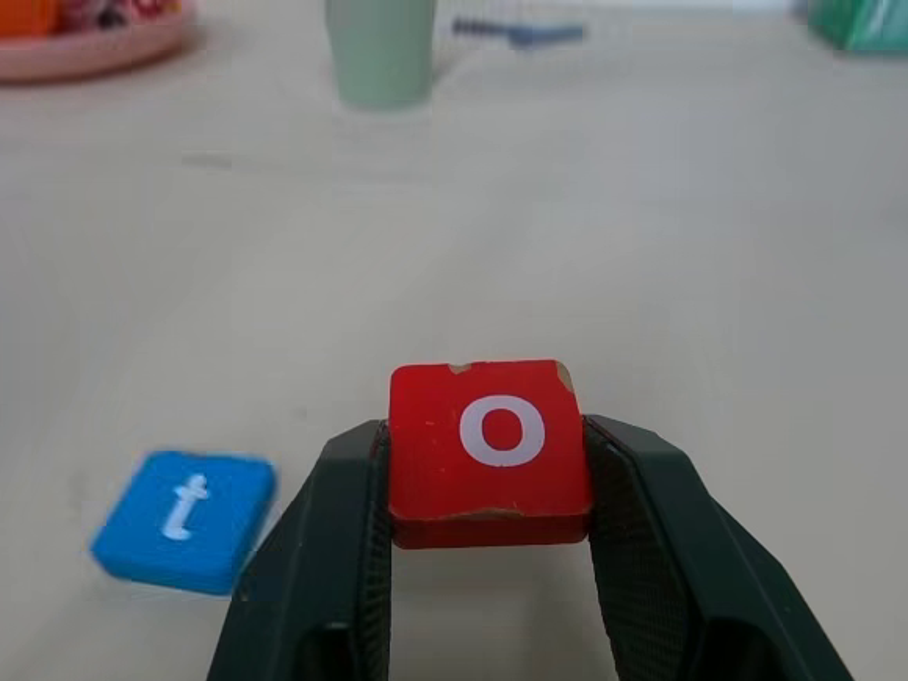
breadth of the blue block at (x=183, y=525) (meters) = 0.031
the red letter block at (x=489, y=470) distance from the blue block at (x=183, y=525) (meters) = 0.073
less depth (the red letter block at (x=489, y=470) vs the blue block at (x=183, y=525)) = red letter block
